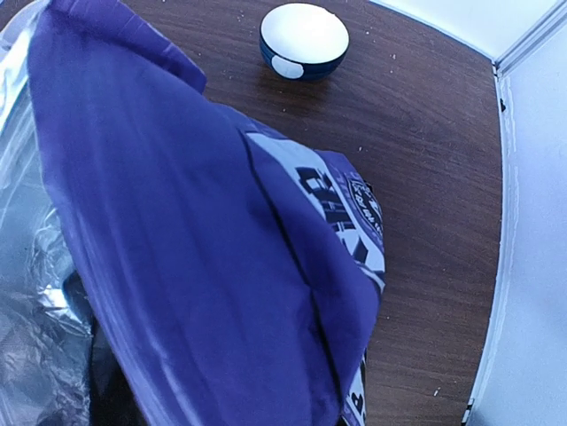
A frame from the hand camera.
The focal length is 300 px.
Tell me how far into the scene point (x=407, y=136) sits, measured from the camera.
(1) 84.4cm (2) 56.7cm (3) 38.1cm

(3)

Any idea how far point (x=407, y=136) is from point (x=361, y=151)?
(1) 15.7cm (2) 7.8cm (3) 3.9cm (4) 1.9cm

(2)

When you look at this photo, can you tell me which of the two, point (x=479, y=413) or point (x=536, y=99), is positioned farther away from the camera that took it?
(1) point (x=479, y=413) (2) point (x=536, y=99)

(2)

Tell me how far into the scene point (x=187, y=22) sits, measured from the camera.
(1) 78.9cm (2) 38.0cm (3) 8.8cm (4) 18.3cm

(2)

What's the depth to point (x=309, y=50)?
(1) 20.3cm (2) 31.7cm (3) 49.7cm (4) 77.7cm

(2)

